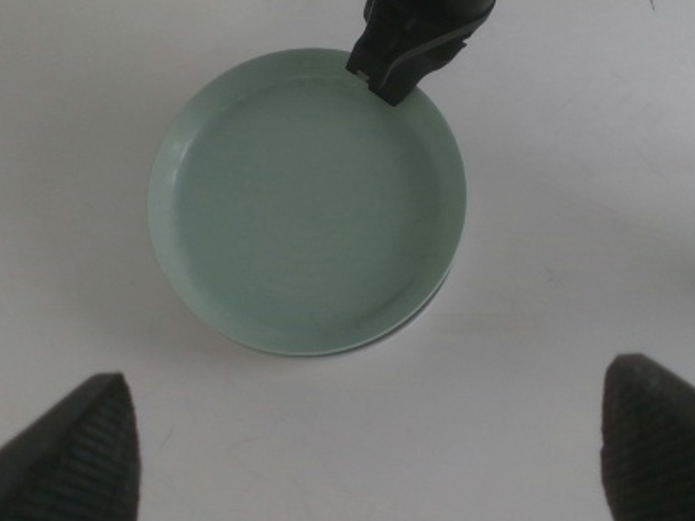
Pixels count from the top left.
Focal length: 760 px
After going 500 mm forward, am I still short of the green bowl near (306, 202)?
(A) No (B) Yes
(A) No
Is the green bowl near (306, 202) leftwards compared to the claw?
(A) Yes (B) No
(A) Yes
